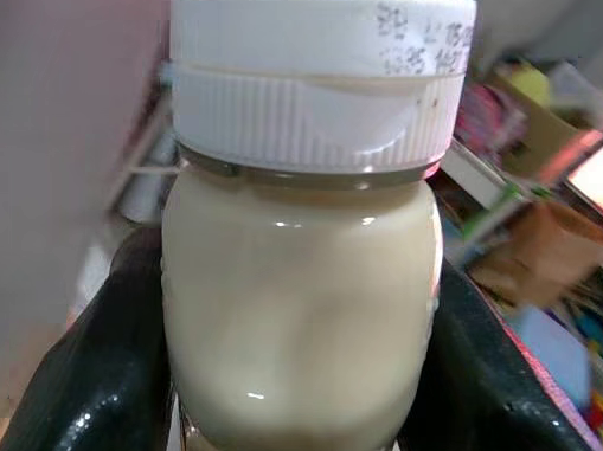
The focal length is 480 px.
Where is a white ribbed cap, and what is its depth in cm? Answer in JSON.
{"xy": [312, 79], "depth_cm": 5.5}
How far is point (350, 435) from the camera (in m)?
0.06
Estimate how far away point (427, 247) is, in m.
0.06
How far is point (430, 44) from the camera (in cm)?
5.7
